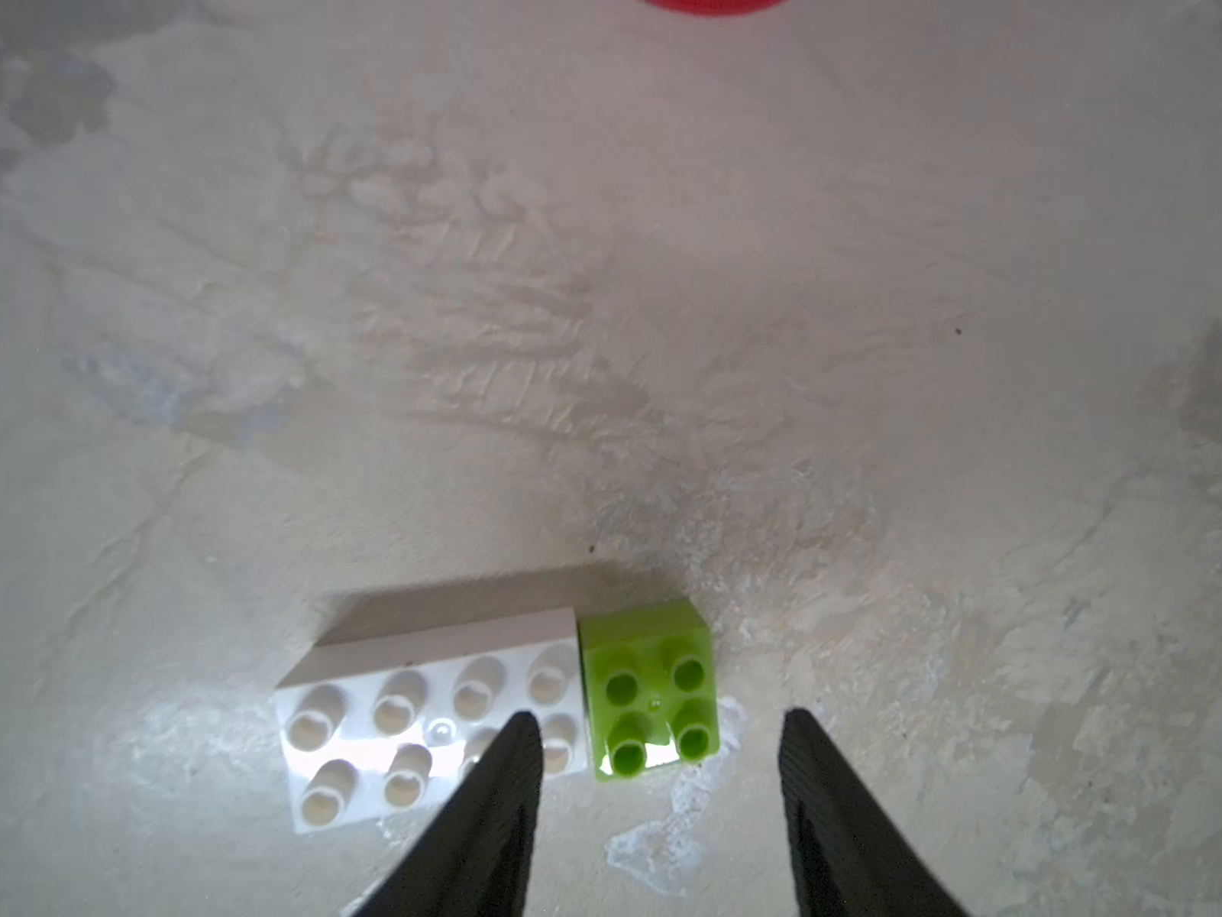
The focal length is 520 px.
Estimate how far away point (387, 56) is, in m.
0.121
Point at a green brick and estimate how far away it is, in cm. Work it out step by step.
Location: (647, 659)
Edge pixels: (585, 697), (713, 680)
Size in the image = √((713 − 585)² + (697 − 680)²) = 129 px
True size ≈ 3.1 cm
Distance from the camera = focal length × true size / size in the image = 520 × 3.1 / 129 = 12.5 cm
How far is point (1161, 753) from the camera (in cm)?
19.9
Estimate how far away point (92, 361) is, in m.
0.114
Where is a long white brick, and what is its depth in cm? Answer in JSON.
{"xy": [412, 715], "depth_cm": 11.3}
